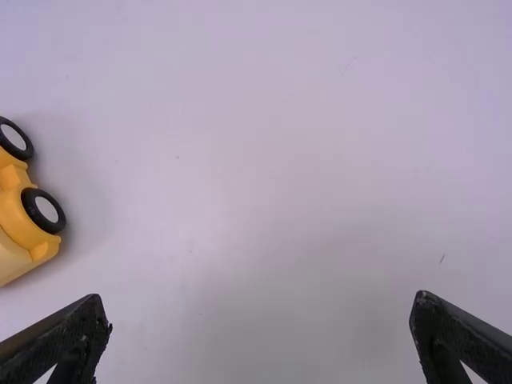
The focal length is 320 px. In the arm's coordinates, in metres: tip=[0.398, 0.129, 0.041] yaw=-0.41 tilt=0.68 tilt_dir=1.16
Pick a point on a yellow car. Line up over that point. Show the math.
Yellow car: pixel (33, 218)
Going straight down, the gripper lands at: (259, 291)
Gap right in the image ≈ -0.110 m
Gap up in the image ≈ 0.037 m
Image right, in the arm's axes = (cos(yaw), sin(yaw)) = (cos(-0.41), sin(-0.41)) = (0.917, -0.399)
Image up, in the arm's axes = (-sin(yaw), cos(yaw)) = (0.399, 0.917)
Move = gap right * image right + gap up * image up = -0.110 * (0.917, -0.399) + 0.037 * (0.399, 0.917) = (-0.086, 0.078) m
New position = tip + move = (0.398, 0.129) + (-0.086, 0.078) = (0.312, 0.207) m
Distance to move = sqrt((-0.086)^2 + 0.078^2) = 0.116 m
Lined up to begin with (within 0.02 m)? 0.116 >= 0.02, so no
